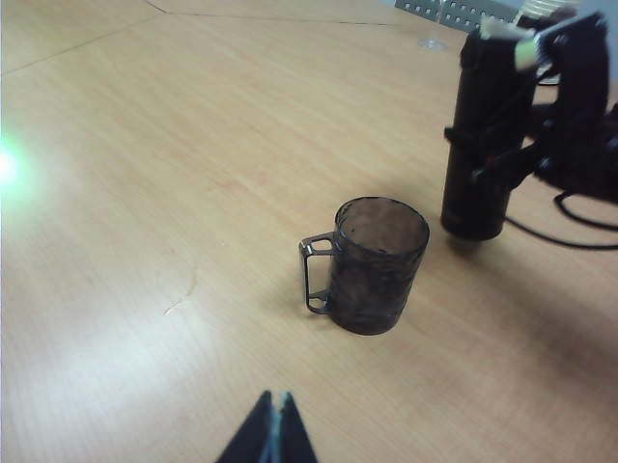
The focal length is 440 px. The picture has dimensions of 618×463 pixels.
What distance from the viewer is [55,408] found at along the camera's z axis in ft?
1.010

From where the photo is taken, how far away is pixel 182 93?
0.731 meters

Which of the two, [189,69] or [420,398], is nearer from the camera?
[420,398]

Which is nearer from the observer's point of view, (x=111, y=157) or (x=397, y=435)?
(x=397, y=435)

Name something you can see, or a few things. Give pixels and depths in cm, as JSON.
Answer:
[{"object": "black thermos cup", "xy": [483, 145], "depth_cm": 37.1}]

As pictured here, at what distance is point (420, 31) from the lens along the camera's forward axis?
117.3 cm

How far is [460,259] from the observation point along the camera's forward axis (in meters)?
0.473

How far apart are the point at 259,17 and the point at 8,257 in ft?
3.017

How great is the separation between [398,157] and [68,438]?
509mm

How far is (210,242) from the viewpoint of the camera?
45.6cm

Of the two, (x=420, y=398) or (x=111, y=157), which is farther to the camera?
(x=111, y=157)

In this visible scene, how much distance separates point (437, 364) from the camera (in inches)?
14.43

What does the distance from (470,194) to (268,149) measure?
11.92 inches

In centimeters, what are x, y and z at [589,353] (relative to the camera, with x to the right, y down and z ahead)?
(24.3, 10.8, 39.2)

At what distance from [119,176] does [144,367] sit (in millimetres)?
280

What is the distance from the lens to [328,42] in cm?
101.9

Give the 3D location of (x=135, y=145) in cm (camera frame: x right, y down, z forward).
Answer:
(-24.3, -11.7, 58.9)

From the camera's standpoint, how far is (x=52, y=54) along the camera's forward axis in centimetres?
80.1
